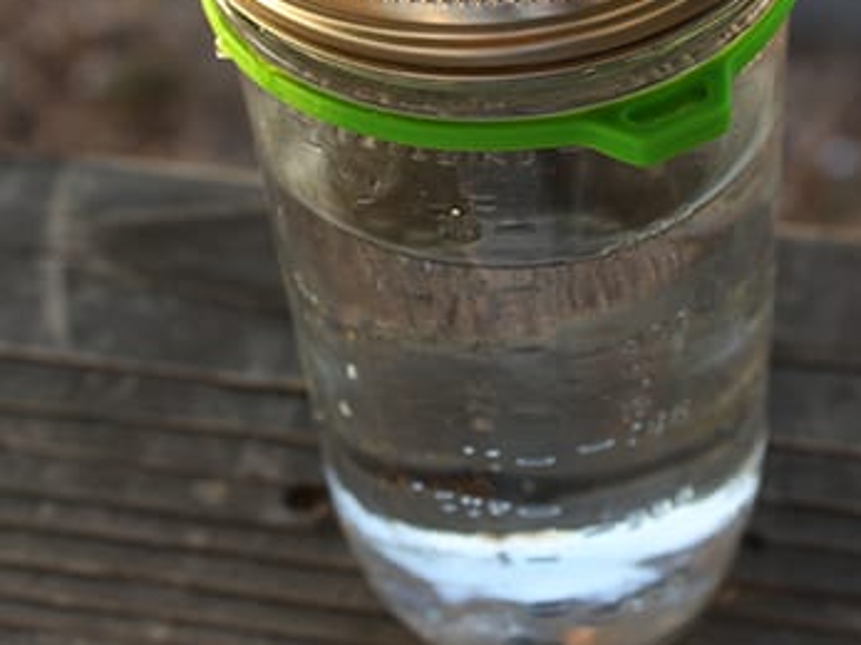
What distance separates the glass mason jar at <519, 93> from the camera? Give it in cm. Answer in JSON. Answer: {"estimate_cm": 38.0}
